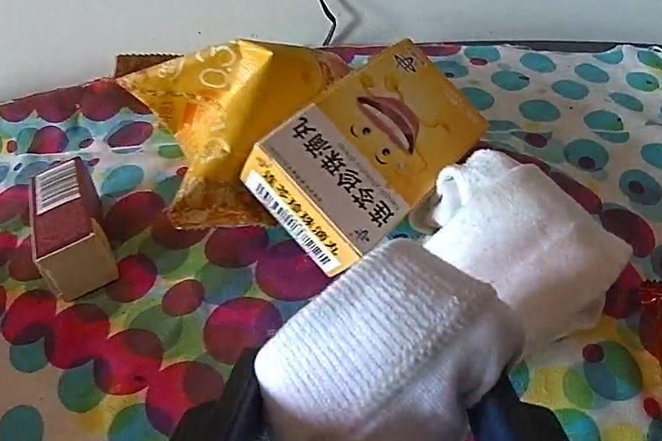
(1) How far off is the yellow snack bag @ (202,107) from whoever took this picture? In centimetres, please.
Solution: 22.7 centimetres.
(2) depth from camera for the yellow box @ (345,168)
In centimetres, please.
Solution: 17.1 centimetres.
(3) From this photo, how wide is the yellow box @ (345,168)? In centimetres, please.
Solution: 5.1 centimetres.
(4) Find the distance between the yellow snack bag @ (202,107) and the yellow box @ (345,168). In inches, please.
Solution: 3.8 inches.
